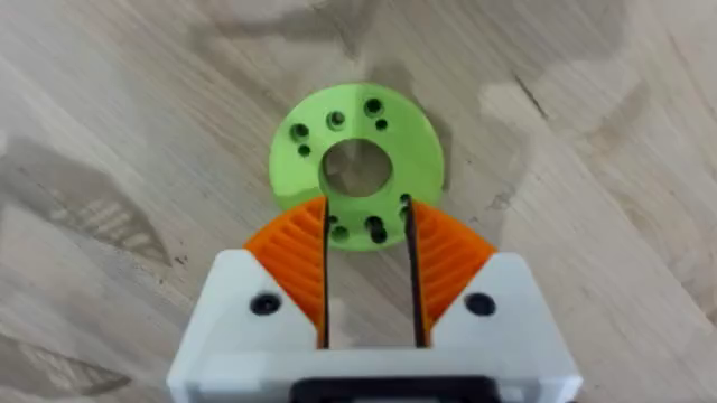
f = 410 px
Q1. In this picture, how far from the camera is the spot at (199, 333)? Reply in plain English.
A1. 5 in or so.

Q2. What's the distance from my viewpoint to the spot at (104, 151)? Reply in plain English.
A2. It's roughly 9 in from the lens.

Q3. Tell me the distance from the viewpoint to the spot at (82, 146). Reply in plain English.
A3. The camera is 9 in from the spot at (82, 146).

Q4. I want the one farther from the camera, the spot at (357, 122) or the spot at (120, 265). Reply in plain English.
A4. The spot at (120, 265), it's more distant.

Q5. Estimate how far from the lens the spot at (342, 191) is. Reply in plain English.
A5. Around 9 in.

